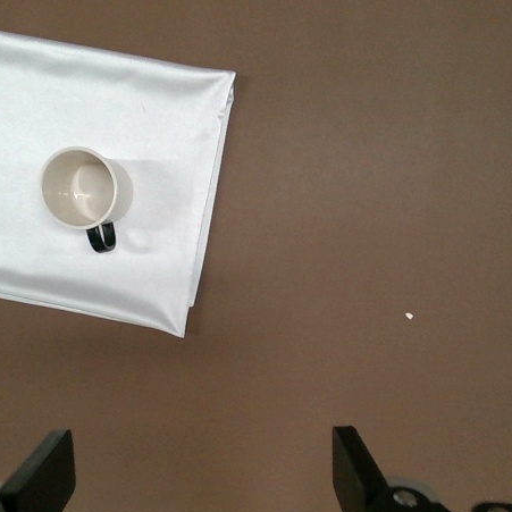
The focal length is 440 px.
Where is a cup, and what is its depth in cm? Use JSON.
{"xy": [85, 186], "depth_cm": 58.9}
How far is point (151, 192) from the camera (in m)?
0.58
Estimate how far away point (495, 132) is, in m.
0.55
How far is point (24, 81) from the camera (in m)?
0.57
